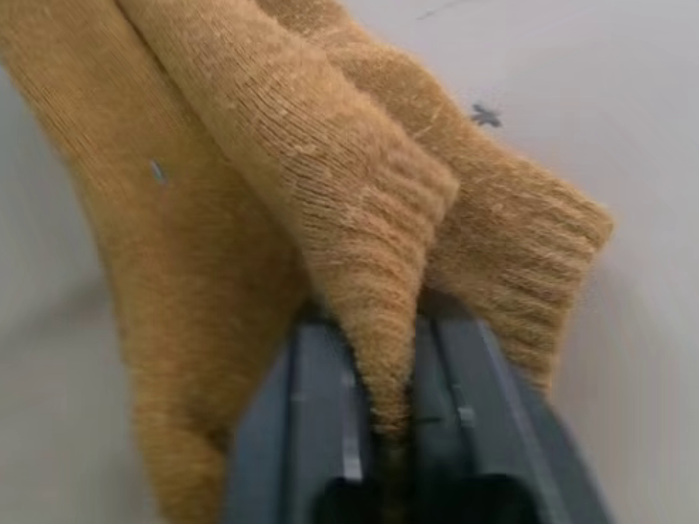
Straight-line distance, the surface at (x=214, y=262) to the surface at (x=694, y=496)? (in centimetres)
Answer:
around 8.4 centimetres
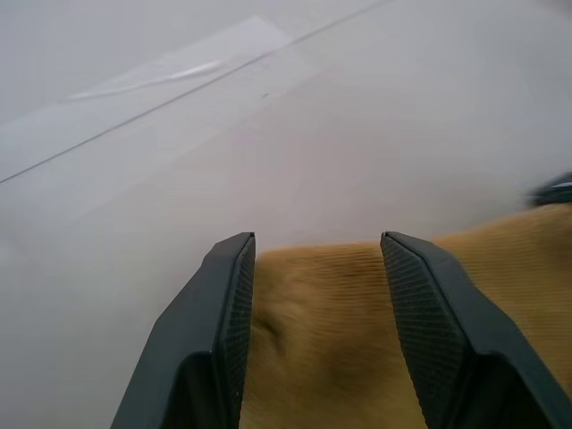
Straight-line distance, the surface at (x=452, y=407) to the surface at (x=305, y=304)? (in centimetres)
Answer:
around 4.4 centimetres
